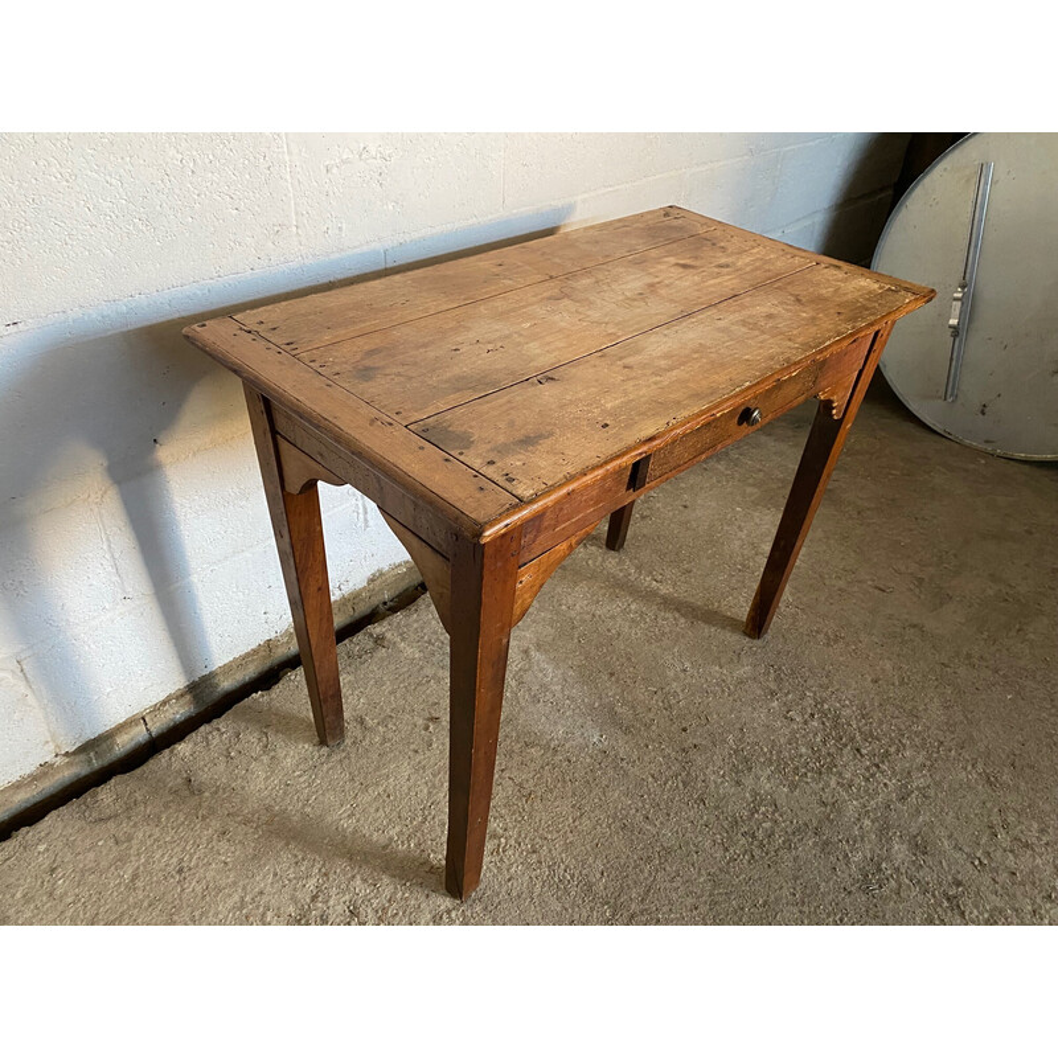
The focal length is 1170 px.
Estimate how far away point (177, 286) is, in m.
2.01
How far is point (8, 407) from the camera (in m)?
1.91
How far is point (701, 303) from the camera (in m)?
2.11
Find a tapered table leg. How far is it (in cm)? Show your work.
Location: (476, 697)
Endpoints: (460, 898), (489, 541)
Size in pixels = √((489 − 460)² + (898 − 541)²) = 358 px
Physical size ≈ 55.4 cm
Distance from the camera = focal length × physical size / size in pixels = 1170 × 55.4 / 358 = 181.1 cm
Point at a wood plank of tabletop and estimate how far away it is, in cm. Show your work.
Location: (659, 378)
Endpoints: (460, 458), (925, 295)
Size in pixels = √((925 − 460)² + (458 − 295)²) = 493 px
Physical size ≈ 77.5 cm
Distance from the camera = focal length × physical size / size in pixels = 1170 × 77.5 / 493 = 183.9 cm
